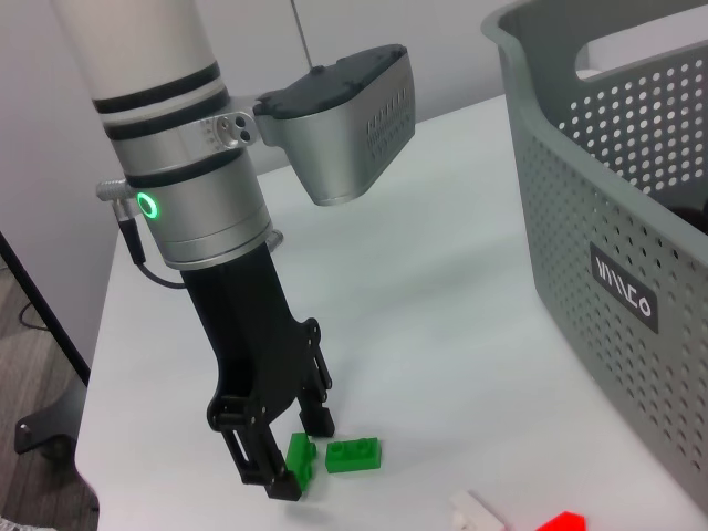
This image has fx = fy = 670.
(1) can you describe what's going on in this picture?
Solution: a robot arm with a black gripper is reaching down to a white table, with its fingers around a green block and another green block right beside it. a grey plastic basket with lots of small holes stands on the right, and a white piece and a red piece are near the bottom edge.
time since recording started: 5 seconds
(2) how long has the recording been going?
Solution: 5 seconds
(3) Say how far the surface at (62, 148) is from the small green block at (300, 454). [meters] Leave out the unit.
Solution: 0.521
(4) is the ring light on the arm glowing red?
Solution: no, the ring light is glowing green.
(5) Is the surface at (429, 58) or the surface at (633, 393) the nearer one?
Solution: surface at (633, 393)
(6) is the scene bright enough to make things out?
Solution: yes, it's brightly lit and the main objects are easy to see, though the image looks a little soft.
(7) Estimate depth: the small green block at (300, 454). [meters] Leave out the unit.
Solution: 0.393
